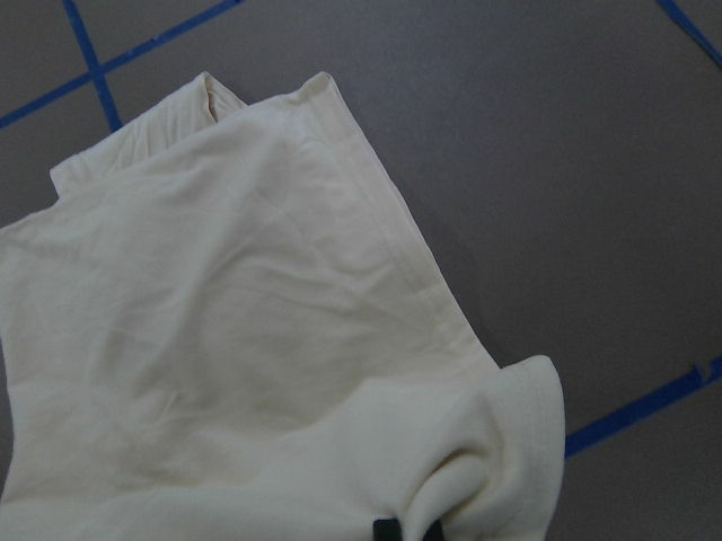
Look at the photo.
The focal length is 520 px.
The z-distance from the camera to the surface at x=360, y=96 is thirty-eight centimetres.
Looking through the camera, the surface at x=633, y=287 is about thirty-two centimetres away.
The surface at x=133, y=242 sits thirty-six centimetres from the camera.
